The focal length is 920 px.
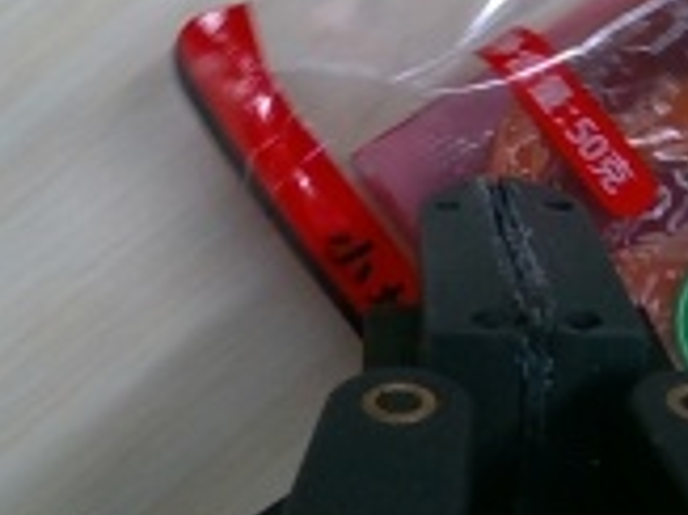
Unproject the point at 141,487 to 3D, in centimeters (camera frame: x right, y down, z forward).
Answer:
(-2.6, 3.0, 12.3)

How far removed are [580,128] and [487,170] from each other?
1.2 cm

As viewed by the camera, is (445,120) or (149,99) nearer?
(445,120)

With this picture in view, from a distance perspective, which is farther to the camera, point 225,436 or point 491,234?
point 225,436

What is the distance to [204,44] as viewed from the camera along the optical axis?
0.106 meters

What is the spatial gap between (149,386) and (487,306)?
0.061 meters

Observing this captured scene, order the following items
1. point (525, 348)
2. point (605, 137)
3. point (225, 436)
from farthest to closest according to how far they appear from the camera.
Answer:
point (225, 436) → point (605, 137) → point (525, 348)

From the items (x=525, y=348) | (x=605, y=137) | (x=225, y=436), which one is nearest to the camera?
(x=525, y=348)

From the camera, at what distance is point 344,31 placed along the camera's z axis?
0.414 feet

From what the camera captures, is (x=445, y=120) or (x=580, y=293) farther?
(x=445, y=120)

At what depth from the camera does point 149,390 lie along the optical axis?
126mm

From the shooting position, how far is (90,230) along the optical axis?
0.428 feet

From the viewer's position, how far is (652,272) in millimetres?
98

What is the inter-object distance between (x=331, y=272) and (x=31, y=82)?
0.205 feet

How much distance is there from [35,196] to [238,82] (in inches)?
1.70

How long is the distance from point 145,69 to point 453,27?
1.82 inches

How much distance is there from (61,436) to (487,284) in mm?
69

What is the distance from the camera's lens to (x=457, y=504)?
2.37 inches

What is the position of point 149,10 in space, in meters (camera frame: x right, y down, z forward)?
(-0.029, -0.037, 0.137)

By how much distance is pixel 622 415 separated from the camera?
2.85 inches

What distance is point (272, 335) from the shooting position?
12.7cm

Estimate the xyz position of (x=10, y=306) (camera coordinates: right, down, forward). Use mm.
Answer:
(-45, 6, 128)

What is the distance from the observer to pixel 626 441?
0.232 feet
